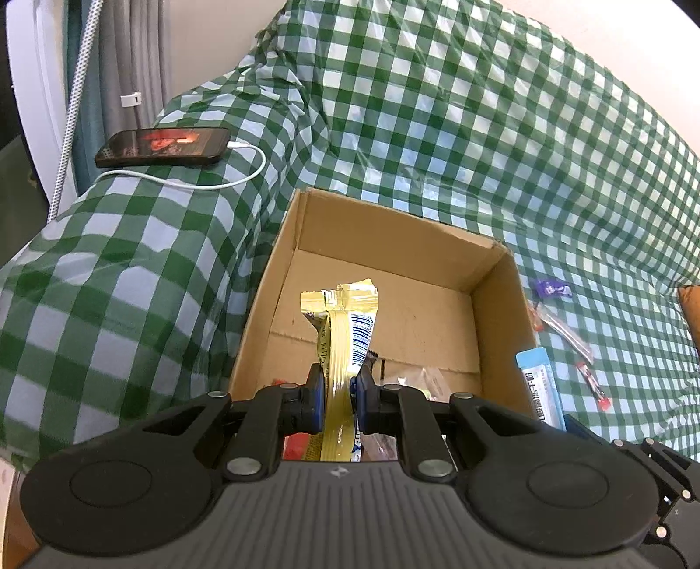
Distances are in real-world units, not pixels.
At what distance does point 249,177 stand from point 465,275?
0.314 metres

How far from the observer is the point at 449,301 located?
44.1 cm

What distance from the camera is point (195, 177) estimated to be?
0.988 feet

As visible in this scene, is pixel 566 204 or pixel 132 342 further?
pixel 566 204

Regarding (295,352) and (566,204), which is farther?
(566,204)

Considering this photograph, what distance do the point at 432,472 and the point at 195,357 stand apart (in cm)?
28.6

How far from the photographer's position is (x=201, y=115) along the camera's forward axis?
0.368 m

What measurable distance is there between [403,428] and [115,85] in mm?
802

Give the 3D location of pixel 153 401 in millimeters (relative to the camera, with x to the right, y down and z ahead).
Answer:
(-149, 87, 217)

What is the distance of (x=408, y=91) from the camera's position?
514 millimetres

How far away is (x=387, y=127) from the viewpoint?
56.4cm

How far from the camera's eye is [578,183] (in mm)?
550

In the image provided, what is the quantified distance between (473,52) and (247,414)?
25.83 inches

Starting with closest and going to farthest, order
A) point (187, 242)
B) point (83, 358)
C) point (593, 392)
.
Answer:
point (83, 358) → point (187, 242) → point (593, 392)

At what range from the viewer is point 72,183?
614 mm

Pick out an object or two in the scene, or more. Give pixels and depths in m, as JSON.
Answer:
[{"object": "stick", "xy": [540, 385], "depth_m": 0.169}, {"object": "open cardboard box", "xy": [394, 232], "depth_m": 0.395}, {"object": "yellow snack packet", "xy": [344, 333], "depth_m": 0.147}, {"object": "phone", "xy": [164, 147], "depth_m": 0.298}]

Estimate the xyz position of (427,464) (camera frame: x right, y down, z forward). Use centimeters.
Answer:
(1.8, 3.6, 5.9)

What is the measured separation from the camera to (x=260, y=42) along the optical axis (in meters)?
0.534
